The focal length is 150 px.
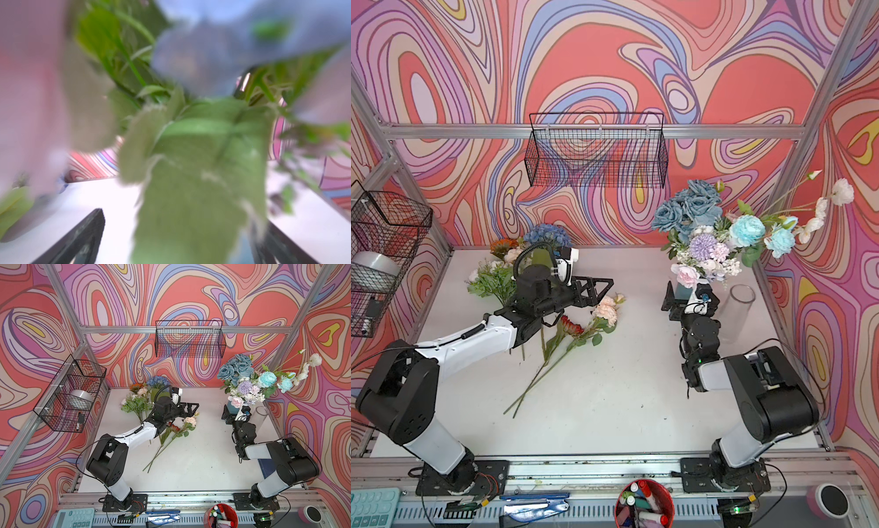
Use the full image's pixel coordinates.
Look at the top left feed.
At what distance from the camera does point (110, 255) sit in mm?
268

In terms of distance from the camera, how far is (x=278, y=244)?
6.9cm

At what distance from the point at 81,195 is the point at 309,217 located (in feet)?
1.806

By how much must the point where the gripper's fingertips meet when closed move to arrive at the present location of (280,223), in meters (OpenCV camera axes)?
(0.203, 0.113, 0.188)

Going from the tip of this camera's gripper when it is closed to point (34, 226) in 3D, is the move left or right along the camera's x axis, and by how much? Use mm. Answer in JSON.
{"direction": "left", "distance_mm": 330}

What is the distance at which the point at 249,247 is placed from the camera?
20.4 cm

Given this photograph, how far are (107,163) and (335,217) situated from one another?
0.586 m

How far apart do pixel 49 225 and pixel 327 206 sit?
1.993 feet

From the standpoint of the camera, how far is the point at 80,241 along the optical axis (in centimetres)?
6.8

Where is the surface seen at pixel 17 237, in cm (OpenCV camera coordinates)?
(-35.3, 21.9, 32.5)

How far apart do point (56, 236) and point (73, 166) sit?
24.0cm

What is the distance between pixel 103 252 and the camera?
0.897ft

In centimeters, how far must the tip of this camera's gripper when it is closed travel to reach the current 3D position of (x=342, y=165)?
45.0

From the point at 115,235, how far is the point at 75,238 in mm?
292

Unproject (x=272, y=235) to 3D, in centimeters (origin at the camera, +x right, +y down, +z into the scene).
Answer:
(4.7, 4.7, 7.3)

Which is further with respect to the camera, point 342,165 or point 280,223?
point 342,165

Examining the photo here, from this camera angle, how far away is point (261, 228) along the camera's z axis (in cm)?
6.7

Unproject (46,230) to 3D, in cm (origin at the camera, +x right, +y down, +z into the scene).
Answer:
(-29.2, 20.8, 33.1)

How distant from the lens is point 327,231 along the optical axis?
26.1 cm

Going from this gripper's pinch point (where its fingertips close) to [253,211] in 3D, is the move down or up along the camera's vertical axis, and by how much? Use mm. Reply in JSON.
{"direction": "up", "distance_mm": 18}

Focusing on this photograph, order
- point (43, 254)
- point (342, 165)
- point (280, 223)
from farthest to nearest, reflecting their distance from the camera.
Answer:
1. point (342, 165)
2. point (280, 223)
3. point (43, 254)

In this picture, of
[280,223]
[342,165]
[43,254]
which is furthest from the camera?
[342,165]

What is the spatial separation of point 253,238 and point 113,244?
0.988 feet

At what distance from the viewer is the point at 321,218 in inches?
11.14

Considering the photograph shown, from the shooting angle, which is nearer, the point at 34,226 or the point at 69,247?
the point at 69,247

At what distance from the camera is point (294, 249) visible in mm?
63
